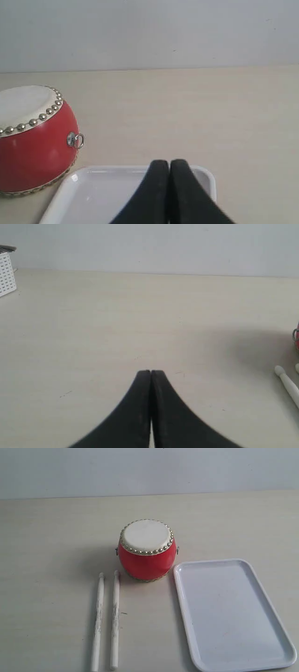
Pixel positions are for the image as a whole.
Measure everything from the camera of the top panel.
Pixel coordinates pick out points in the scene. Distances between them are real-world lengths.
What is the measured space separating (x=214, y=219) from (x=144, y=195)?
2.2 centimetres

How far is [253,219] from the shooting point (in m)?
0.322

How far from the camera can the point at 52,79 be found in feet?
2.338

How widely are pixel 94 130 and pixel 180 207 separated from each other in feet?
1.426

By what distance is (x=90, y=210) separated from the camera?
0.367 metres

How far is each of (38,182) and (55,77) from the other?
378mm

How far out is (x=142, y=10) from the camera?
61.2cm

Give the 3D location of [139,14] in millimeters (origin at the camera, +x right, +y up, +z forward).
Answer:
(-22, 196, 618)

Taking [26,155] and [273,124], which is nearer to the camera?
[26,155]

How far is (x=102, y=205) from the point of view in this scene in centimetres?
37.0

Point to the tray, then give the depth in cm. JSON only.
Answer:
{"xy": [74, 209], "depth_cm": 37.2}

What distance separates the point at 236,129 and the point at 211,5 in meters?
0.262

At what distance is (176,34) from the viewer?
62.7 centimetres

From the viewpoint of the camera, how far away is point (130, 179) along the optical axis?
0.399 m

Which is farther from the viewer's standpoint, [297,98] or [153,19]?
[153,19]

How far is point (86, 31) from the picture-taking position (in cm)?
66.0

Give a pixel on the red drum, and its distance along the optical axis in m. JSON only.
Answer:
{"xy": [20, 140], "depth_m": 0.360}

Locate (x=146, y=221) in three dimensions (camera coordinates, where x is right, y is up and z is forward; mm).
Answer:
(-1, -26, 77)

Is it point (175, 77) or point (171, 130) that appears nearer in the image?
point (171, 130)
